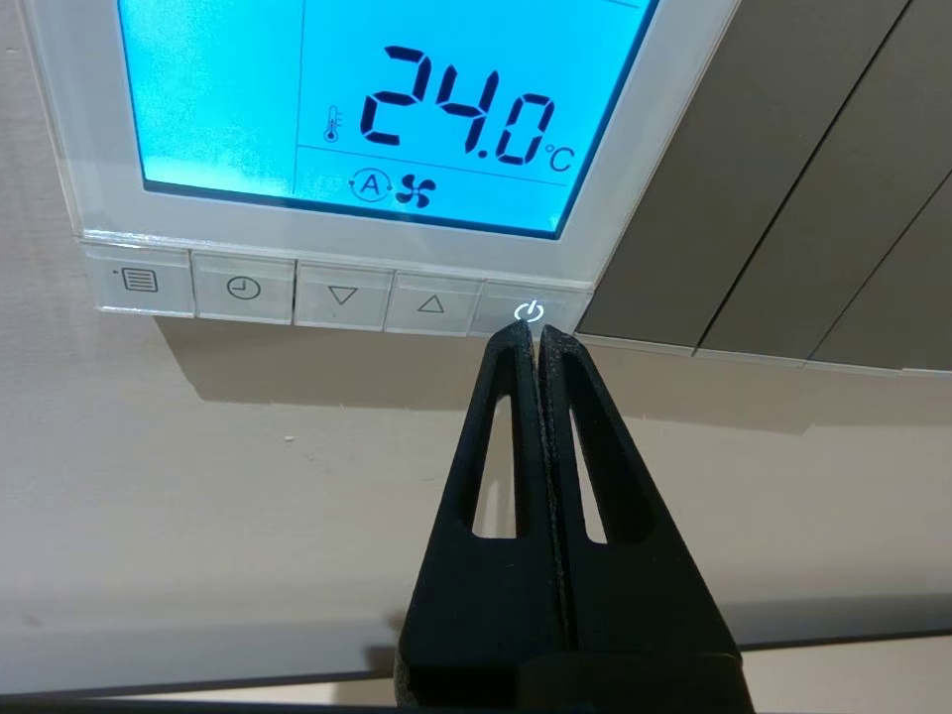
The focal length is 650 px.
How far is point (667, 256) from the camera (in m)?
0.120
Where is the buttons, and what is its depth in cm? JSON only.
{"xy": [341, 297], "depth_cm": 11.5}
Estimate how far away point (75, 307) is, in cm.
12.8
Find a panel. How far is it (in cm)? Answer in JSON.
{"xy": [342, 235], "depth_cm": 10.5}
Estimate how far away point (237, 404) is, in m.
0.157
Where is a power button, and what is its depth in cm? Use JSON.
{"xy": [530, 309], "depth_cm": 12.2}
